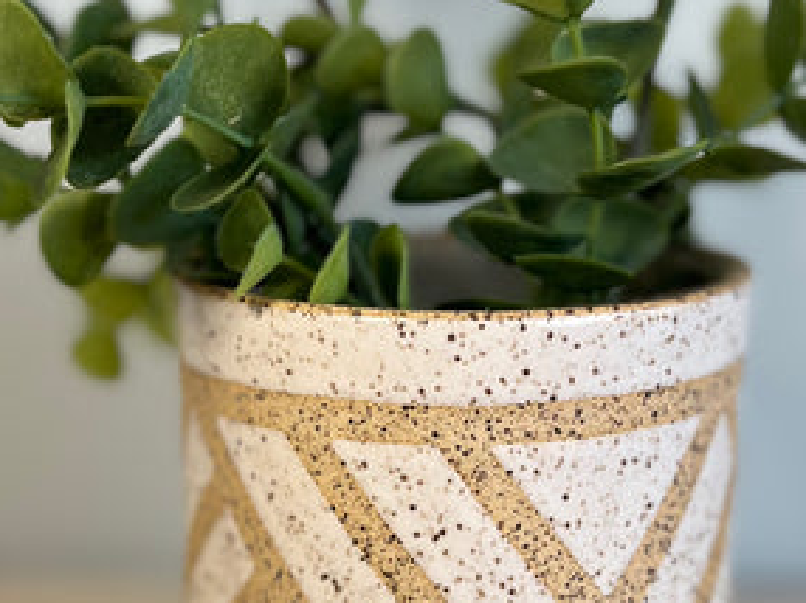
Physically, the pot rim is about 11 centimetres in length.
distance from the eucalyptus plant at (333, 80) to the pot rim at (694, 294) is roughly 8 centimetres
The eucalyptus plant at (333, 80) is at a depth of 46 centimetres.
